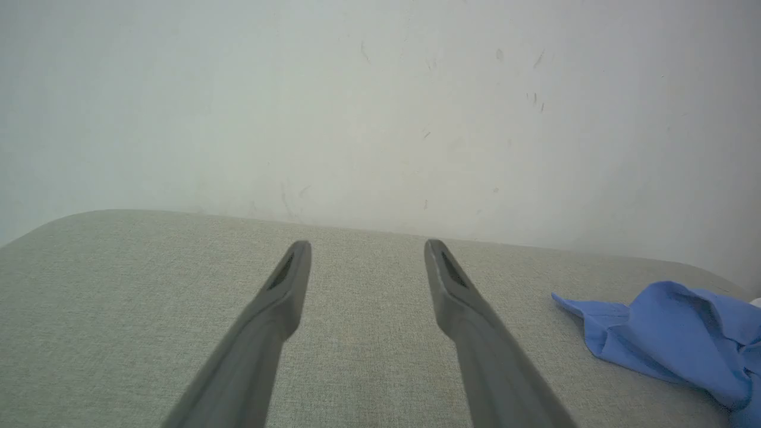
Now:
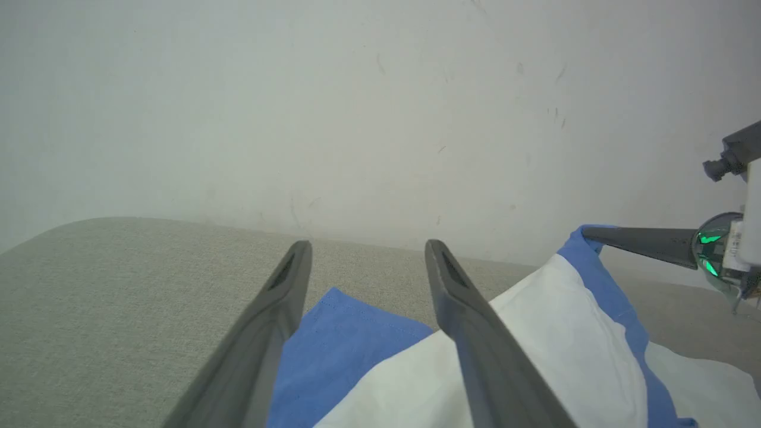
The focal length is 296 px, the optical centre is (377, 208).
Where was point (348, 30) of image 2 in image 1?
[332, 20]
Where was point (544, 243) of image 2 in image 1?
[526, 223]
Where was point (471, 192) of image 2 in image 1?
[456, 176]
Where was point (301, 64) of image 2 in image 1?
[287, 54]
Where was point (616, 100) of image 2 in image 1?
[593, 85]
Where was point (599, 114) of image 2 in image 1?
[576, 99]
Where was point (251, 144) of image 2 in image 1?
[240, 134]
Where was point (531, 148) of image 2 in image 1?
[513, 133]
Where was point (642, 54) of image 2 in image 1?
[617, 40]
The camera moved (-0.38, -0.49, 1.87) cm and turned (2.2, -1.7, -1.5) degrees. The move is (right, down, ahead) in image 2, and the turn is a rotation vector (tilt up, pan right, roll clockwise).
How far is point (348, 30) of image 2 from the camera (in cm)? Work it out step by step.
In image 1: (332, 20)
Lens distortion: small
Without the rotation = (332, 20) rotated by (-2.2, 1.7, 1.5) degrees = (347, 35)
Parallax in y = 35 − 30 = 5 px, too small to triangulate
Estimated depth ≈ 40.3 cm
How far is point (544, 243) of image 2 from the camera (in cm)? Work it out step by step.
In image 1: (526, 223)
Lens distortion: small
Without the rotation = (526, 223) rotated by (-2.2, 1.7, 1.5) degrees = (537, 239)
Parallax in x = 537 − 544 = -7 px, too small to triangulate
Estimated depth ≈ 56.2 cm
